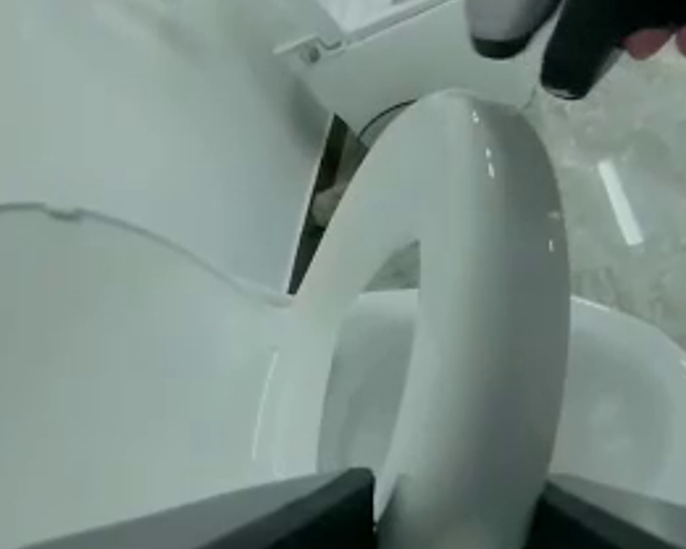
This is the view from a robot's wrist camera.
Input: When you look at this photo, can you tell me which of the two, the bowl near x=645, y=408 or the surface at x=300, y=145, is positioned farther away from the camera that took it?
Output: The surface at x=300, y=145.
Input: Which is at a greater distance from the camera, the surface at x=645, y=3 or the surface at x=214, y=106?
Output: The surface at x=214, y=106.
Input: whats closer to the camera the surface at x=95, y=164 or the surface at x=597, y=95
Output: The surface at x=95, y=164.
Input: Determine the distance from the bowl near x=645, y=408 to the surface at x=445, y=17.
Output: 93.0 cm.
Input: How far into the scene is the surface at x=306, y=258, counting from the camera?
Output: 120.0 cm.
Input: how far is it the surface at x=306, y=258 to the surface at x=300, y=145
Output: 38.0 cm.
